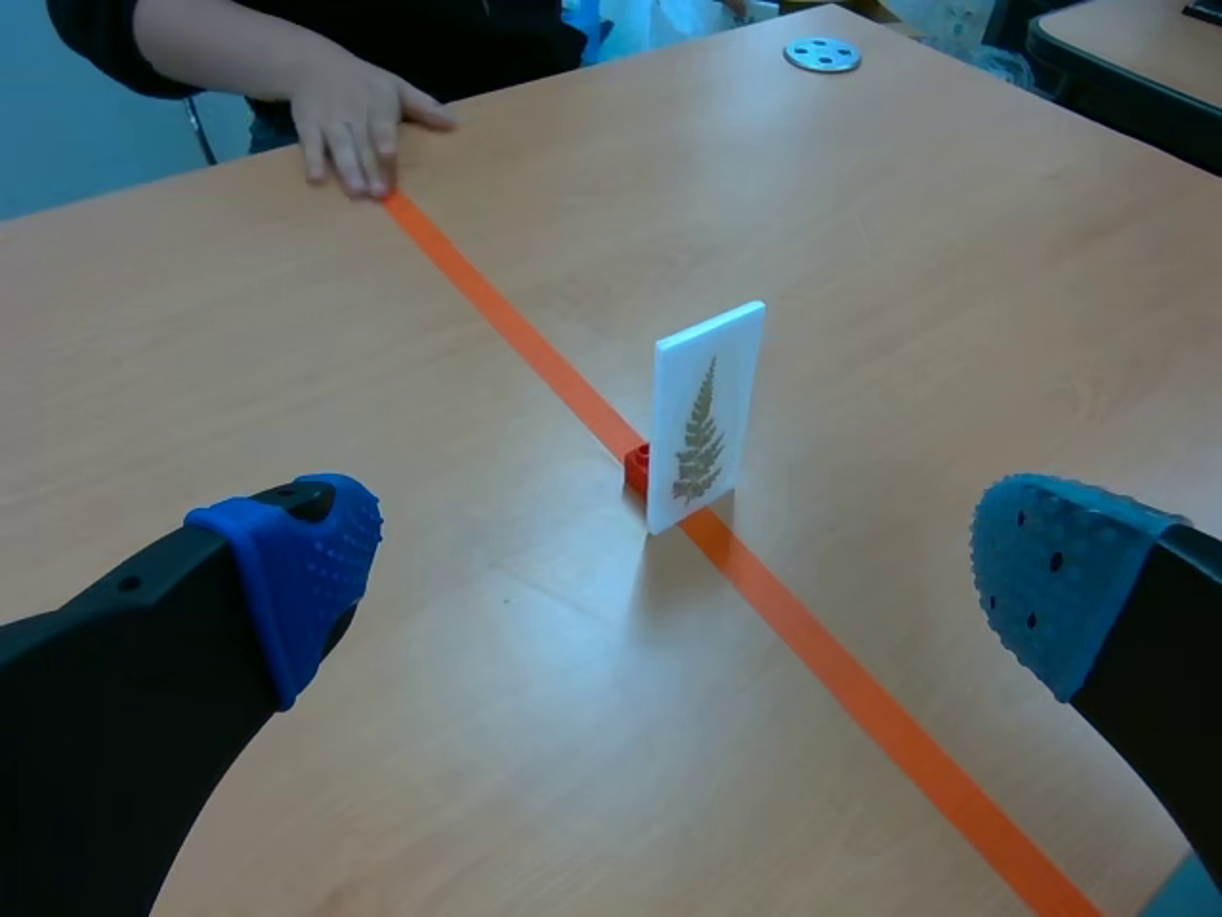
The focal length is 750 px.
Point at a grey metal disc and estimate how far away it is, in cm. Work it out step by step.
Location: (825, 56)
Edge pixels: (785, 54), (860, 54)
Apparent size = 860 - 785 = 75 px
True size ≈ 7.5 cm
Depth = focal length × true size / apparent size = 750 × 7.5 / 75 = 75.0 cm
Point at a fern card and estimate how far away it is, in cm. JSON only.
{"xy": [707, 362], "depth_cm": 30.0}
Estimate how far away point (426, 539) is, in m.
0.358
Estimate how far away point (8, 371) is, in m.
0.414
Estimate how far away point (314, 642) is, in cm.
9.6
